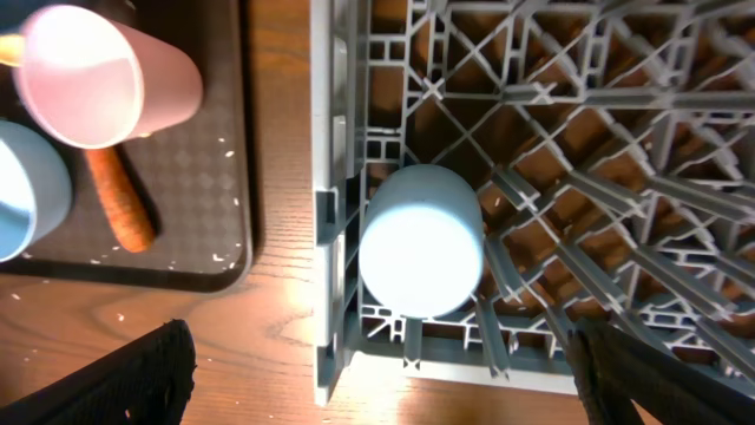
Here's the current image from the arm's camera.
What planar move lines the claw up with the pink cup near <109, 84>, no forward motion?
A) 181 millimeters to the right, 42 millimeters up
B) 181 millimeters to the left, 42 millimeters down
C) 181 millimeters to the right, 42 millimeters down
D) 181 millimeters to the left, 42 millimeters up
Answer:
D) 181 millimeters to the left, 42 millimeters up
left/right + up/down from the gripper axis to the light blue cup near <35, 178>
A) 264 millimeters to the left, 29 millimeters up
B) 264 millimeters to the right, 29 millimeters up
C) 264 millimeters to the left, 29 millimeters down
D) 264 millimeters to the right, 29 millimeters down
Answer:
C) 264 millimeters to the left, 29 millimeters down
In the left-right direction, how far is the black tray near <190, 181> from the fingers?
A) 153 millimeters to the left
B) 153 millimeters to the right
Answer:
A) 153 millimeters to the left
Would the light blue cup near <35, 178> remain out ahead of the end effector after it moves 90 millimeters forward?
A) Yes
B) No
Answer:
A) Yes
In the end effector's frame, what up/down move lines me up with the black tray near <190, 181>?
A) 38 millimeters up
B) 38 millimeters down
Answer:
B) 38 millimeters down
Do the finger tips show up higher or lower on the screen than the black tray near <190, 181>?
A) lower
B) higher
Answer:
A) lower
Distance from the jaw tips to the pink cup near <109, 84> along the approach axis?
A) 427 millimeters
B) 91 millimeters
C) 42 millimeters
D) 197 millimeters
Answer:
D) 197 millimeters
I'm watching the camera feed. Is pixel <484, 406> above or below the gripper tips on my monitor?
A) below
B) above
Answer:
A) below
